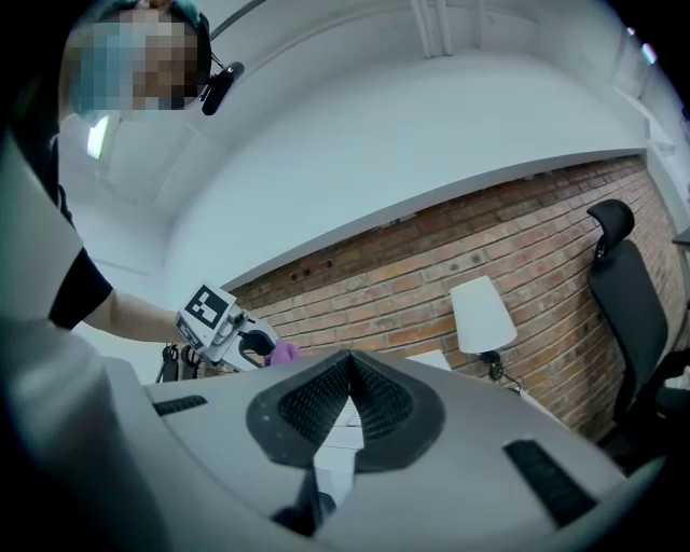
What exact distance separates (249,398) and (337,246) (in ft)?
2.172

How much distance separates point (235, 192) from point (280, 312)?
91.3 centimetres

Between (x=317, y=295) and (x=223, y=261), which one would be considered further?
(x=223, y=261)

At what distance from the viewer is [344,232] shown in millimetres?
578

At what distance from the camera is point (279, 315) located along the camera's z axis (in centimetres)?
73.5

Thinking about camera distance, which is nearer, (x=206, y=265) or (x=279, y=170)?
(x=279, y=170)

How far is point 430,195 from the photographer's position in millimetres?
470

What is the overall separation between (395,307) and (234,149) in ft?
6.874

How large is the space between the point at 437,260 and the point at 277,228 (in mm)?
650

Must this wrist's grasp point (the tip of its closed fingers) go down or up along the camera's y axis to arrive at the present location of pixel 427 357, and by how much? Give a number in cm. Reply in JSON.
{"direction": "down", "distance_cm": 11.9}

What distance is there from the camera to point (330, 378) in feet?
0.248

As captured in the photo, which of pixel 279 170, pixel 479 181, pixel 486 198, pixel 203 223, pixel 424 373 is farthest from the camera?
pixel 203 223

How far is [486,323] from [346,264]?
19.92 inches

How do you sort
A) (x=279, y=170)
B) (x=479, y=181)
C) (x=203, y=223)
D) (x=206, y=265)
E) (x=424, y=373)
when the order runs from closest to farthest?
(x=424, y=373), (x=479, y=181), (x=279, y=170), (x=206, y=265), (x=203, y=223)

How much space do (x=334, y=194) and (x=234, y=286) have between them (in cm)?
73.6

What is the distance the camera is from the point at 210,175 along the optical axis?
1.404m

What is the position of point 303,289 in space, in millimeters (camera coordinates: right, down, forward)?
(-202, 82, 712)

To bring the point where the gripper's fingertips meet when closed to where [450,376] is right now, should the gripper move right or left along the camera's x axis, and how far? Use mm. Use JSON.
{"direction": "right", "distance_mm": 53}

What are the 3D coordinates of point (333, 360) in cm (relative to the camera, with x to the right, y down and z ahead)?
(-0.8, 5.0, 8.5)

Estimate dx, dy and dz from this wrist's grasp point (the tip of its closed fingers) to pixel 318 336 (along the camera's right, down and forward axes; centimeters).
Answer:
(-11.6, 21.6, 52.8)

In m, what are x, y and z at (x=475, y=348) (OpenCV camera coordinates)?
(0.303, 0.185, 0.309)

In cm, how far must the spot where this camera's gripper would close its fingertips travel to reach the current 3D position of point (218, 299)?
21.8

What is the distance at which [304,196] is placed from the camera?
0.644 m

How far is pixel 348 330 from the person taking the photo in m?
0.593

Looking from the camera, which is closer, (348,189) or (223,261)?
(348,189)

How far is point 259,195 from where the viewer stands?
0.797 metres

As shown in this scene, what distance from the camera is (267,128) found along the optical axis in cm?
105.0
